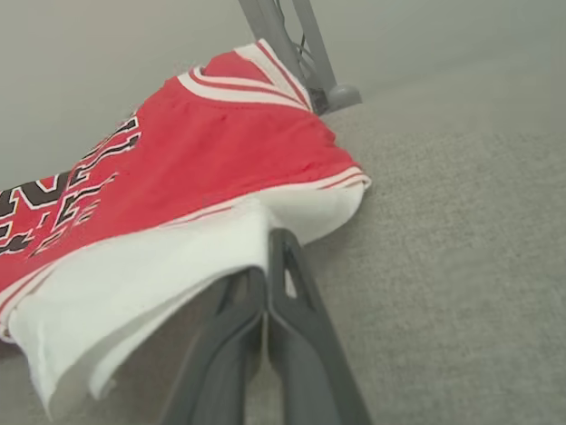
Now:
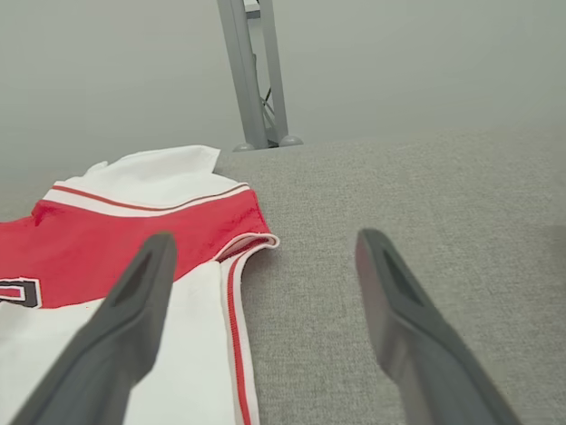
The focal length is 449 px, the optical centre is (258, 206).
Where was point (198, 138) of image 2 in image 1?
hidden
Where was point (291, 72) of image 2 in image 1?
[325, 0]
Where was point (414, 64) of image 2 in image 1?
out of view
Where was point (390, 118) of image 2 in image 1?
[471, 30]
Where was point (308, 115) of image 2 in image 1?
[359, 53]
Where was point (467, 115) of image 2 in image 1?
out of view
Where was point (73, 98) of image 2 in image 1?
[74, 100]
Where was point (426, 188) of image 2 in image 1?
out of view
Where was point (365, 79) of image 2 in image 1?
out of view
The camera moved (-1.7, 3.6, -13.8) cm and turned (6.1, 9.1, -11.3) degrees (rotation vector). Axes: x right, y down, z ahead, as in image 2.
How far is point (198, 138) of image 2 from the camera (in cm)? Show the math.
Same point in image 1: hidden, so can't triangulate
Depth ≈ 71.6 cm
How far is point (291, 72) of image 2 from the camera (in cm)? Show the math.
Same point in image 1: (325, 0)
Lens distortion: small
Corrected for the turn = (325, 0) rotated by (-6.1, -9.1, 11.3) degrees = (285, 67)
Shift in x = 285 - 291 = -6 px, too small to triangulate
Depth ≈ 66.0 cm
